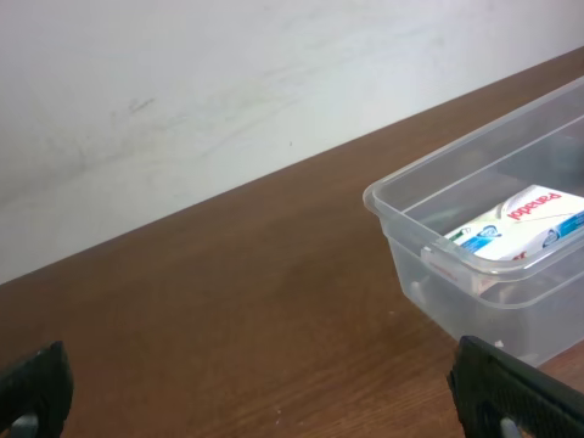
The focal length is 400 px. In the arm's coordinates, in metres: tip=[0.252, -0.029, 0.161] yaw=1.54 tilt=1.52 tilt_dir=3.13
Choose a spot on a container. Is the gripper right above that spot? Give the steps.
Container: at (560, 292)
Going straight down, the gripper lands: below the image
Error right in the image ~ 0.134 m
Error up in the image ~ 0.104 m
Image right, in the arm's axes = (cos(yaw), sin(yaw)) = (cos(1.54), sin(1.54)) = (0.031, 1.000)
Image up, in the arm's axes = (-sin(yaw), cos(yaw)) = (-1.000, 0.031)
Move = error right * image right + error up * image up = 0.134 * (0.031, 1.000) + 0.104 * (-1.000, 0.031) = (-0.100, 0.137) m
Target = tip + move = (0.252, -0.029) + (-0.100, 0.137) = (0.152, 0.108) m
Distance to move = sqrt((-0.100)**2 + 0.137**2) = 0.170 m
Lined up (within 0.02 m)? 0.170 >= 0.02, so no
